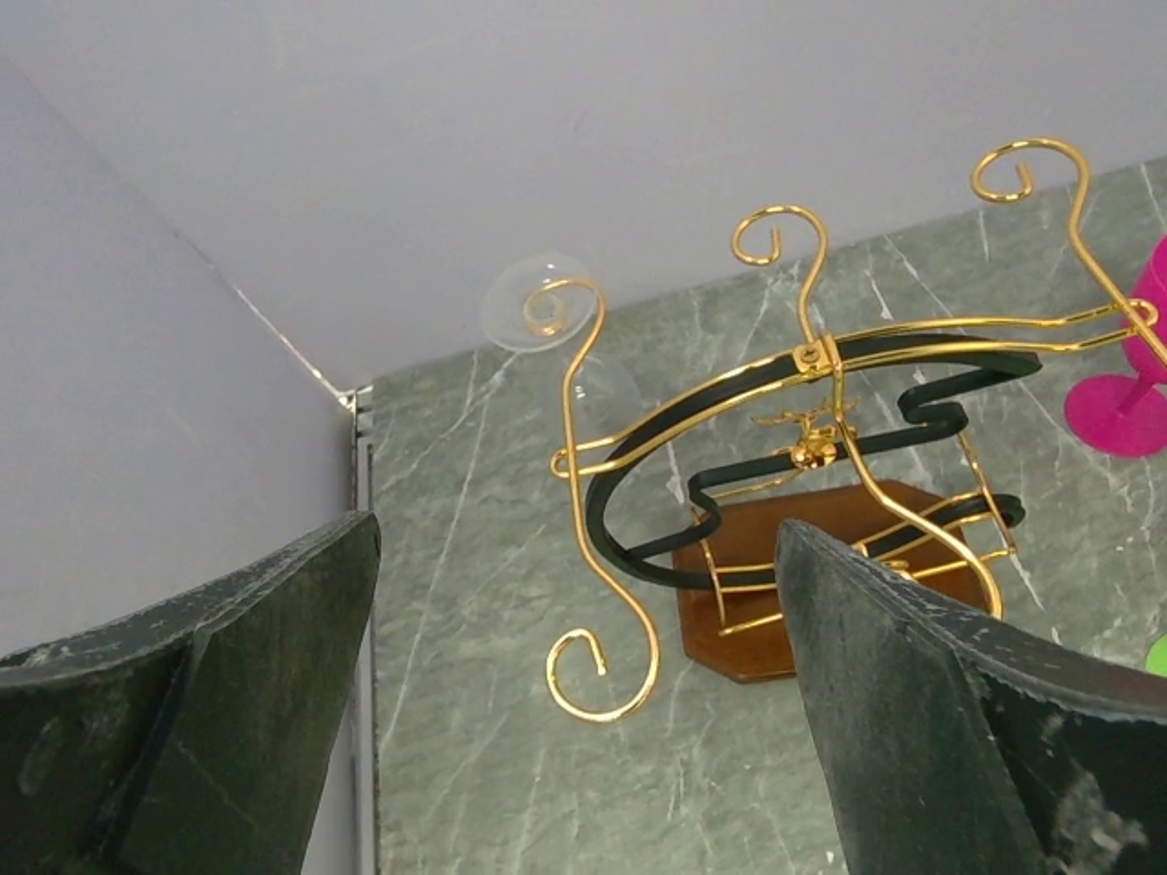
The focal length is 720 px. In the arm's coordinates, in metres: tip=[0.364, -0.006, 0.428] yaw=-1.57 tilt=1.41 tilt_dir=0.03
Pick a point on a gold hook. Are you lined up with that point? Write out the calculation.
Gold hook: at (1144, 329)
Going straight down, the gripper lands at: (714, 767)
Gap right in the picture ≈ 0.204 m
Gap up in the picture ≈ 0.131 m
Picture right, in the arm's axes = (cos(yaw), sin(yaw)) = (cos(-1.57), sin(-1.57)) = (0.001, -1.000)
Picture up, in the arm's axes = (-sin(yaw), cos(yaw)) = (1.000, 0.001)
Move = gap right · picture right + gap up · picture up = 0.204 · (0.001, -1.000) + 0.131 · (1.000, 0.001) = (0.131, -0.204) m
Goal = tip + move = (0.364, -0.006) + (0.131, -0.204) = (0.495, -0.210) m
Distance to move = √(0.131² + (-0.204)²) = 0.242 m
Lined up (within 0.02 m)? 0.242 ≥ 0.02, so no
